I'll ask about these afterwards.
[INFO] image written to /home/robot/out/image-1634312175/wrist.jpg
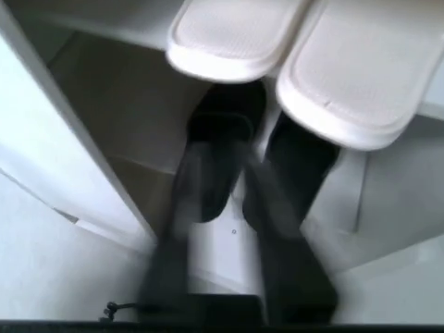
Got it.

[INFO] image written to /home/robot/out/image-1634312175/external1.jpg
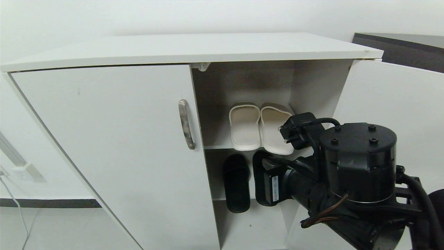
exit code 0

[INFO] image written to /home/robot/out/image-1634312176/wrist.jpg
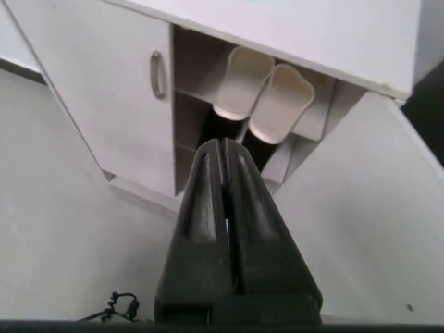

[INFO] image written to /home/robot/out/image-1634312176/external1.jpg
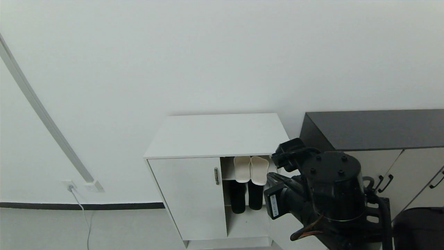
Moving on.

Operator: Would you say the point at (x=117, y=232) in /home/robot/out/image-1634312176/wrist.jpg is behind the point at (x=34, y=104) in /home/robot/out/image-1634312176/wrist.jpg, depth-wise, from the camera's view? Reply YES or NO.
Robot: NO
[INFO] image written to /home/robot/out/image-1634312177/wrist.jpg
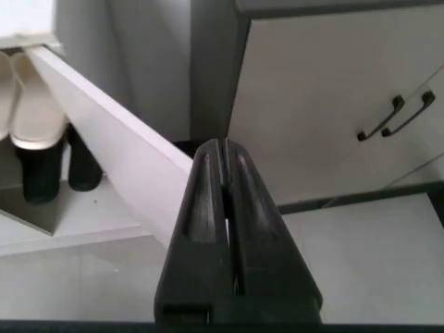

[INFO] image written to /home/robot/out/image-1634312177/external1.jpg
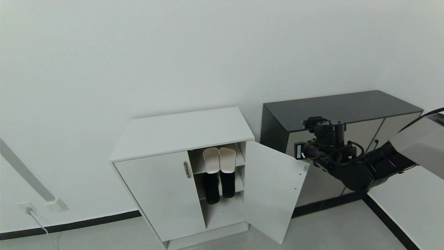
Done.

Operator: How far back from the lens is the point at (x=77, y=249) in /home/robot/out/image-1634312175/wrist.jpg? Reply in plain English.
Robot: The depth of the point at (x=77, y=249) in /home/robot/out/image-1634312175/wrist.jpg is 71 cm.
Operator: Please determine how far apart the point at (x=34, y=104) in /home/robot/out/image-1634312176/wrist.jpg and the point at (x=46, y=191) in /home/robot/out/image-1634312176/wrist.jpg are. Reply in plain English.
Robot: The Euclidean distance from the point at (x=34, y=104) in /home/robot/out/image-1634312176/wrist.jpg to the point at (x=46, y=191) in /home/robot/out/image-1634312176/wrist.jpg measures 41 cm.
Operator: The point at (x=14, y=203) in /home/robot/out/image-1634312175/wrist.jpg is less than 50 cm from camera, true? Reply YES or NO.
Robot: NO
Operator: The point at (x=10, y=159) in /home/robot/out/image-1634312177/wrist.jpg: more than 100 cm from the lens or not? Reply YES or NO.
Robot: NO
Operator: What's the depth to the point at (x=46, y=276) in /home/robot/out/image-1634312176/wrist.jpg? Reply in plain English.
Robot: Measured from the camera, the point at (x=46, y=276) in /home/robot/out/image-1634312176/wrist.jpg is 96 cm away.
